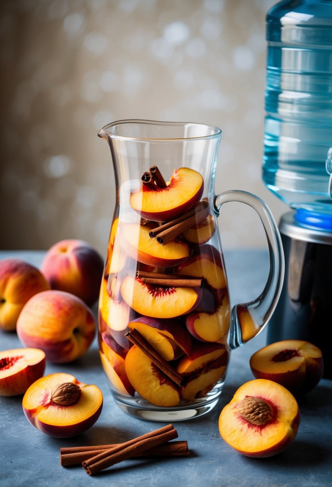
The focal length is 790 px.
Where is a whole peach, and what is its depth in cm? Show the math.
Pixel: (57, 325)
Endpoints: (21, 311), (92, 340)
Size in pixels = √((92 − 21)² + (340 − 311)²) = 77 px
True size ≈ 8.0 cm
Distance = focal length × true size / size in pixels = 790 × 8.0 / 77 = 82.1 cm
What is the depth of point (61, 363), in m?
0.841
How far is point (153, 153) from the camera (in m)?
0.693
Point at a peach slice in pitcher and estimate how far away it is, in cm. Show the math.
Pixel: (158, 298)
Endpoints: (121, 293), (198, 304)
Size in pixels = √((198 − 121)² + (304 − 293)²) = 78 px
True size ≈ 6.5 cm
Distance = focal length × true size / size in pixels = 790 × 6.5 / 78 = 65.8 cm
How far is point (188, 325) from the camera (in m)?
0.679
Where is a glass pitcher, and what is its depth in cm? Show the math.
Pixel: (173, 273)
Endpoints: (171, 122), (176, 419)
Size in pixels = √((176 − 171)² + (419 − 122)²) = 297 px
True size ≈ 26.0 cm
Distance = focal length × true size / size in pixels = 790 × 26.0 / 297 = 69.2 cm
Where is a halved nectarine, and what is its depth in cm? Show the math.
Pixel: (62, 405)
Endpoints: (22, 403), (101, 407)
Size in pixels = √((101 − 22)² + (407 − 403)²) = 79 px
True size ≈ 6.9 cm
Distance = focal length × true size / size in pixels = 790 × 6.9 / 79 = 69.0 cm
